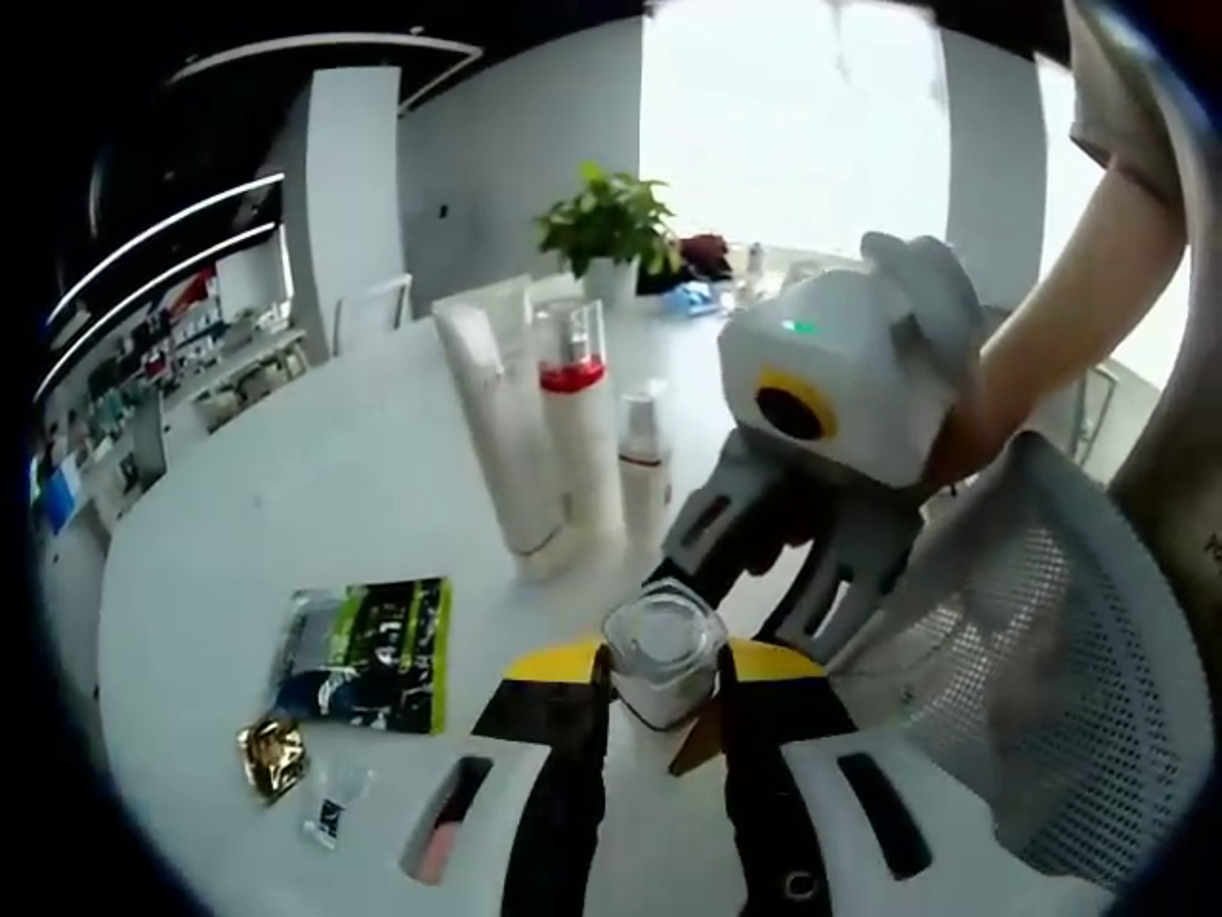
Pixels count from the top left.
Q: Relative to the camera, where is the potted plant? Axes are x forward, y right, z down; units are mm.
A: 811, -97, -551
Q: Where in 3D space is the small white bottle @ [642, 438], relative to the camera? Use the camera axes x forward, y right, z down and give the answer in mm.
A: 224, -4, -17
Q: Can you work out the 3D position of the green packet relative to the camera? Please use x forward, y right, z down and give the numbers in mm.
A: 192, -186, 122
